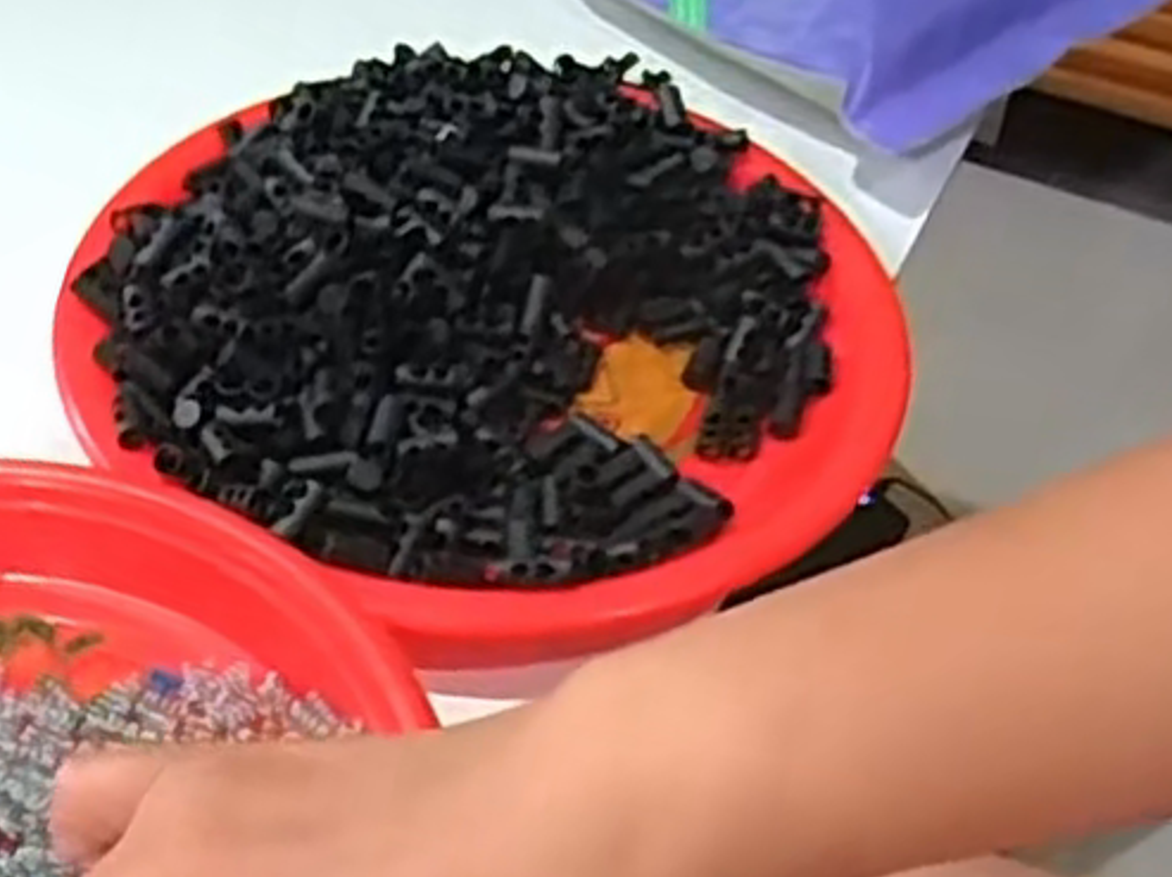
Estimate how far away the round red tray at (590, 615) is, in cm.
46.5
